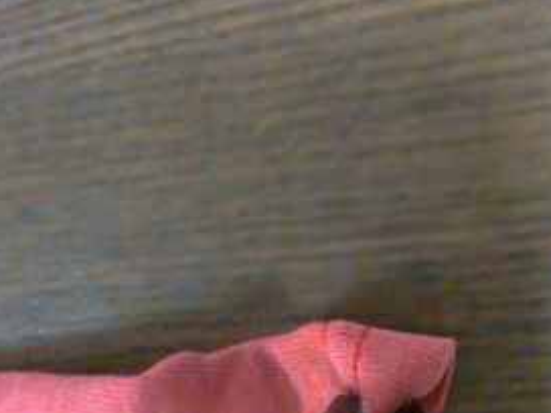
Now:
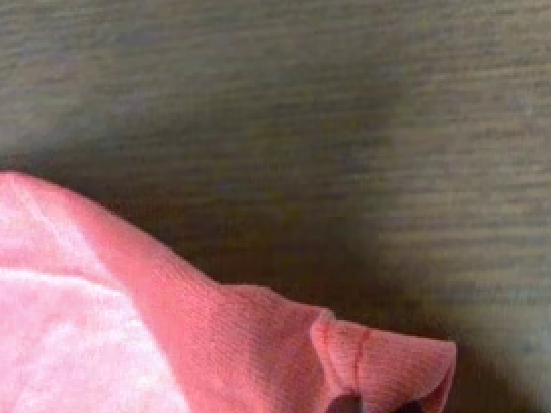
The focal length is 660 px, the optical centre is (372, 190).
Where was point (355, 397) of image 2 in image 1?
on the gripper
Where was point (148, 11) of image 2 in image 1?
out of view
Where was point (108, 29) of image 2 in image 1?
out of view
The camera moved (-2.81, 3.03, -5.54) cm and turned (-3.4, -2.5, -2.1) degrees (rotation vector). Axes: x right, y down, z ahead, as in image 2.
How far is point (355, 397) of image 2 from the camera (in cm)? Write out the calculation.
Same point in image 1: it moves with the camera, so can't triangulate
Depth ~ 9.1 cm
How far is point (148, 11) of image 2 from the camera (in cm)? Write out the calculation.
Same point in image 1: out of view, so can't triangulate
Depth ~ 17.6 cm
